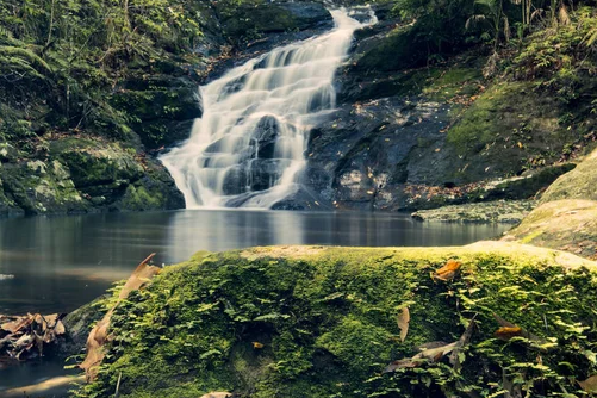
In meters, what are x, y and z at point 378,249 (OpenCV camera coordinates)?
(0.40, 0.25, 3.03)

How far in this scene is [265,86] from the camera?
24.2 meters

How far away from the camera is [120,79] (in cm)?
2250

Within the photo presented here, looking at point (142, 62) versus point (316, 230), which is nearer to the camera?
point (316, 230)

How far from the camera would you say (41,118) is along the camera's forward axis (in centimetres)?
1866

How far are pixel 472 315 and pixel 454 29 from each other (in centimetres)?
2173

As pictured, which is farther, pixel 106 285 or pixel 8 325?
pixel 106 285

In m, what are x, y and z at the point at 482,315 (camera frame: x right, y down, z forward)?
(0.78, 0.49, 2.54)

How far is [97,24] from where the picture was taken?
2196 cm

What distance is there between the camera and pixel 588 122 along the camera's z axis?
17.3 metres

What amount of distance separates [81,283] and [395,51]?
18369 millimetres

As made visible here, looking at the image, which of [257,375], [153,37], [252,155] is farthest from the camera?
[153,37]

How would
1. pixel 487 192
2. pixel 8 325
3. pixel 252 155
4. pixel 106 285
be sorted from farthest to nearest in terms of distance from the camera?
pixel 252 155 > pixel 487 192 > pixel 106 285 > pixel 8 325

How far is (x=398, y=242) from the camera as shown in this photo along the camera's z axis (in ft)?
34.1

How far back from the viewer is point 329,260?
2969mm

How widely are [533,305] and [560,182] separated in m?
8.43

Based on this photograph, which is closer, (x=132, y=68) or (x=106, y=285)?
(x=106, y=285)

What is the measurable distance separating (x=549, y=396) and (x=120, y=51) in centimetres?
2300

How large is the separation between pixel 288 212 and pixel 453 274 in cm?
1500

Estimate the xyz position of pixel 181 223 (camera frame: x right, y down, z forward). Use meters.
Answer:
(-2.78, 0.58, 14.53)

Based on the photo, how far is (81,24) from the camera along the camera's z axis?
21.6 m

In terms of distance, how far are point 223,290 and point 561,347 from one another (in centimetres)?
153

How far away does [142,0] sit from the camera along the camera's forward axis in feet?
72.4
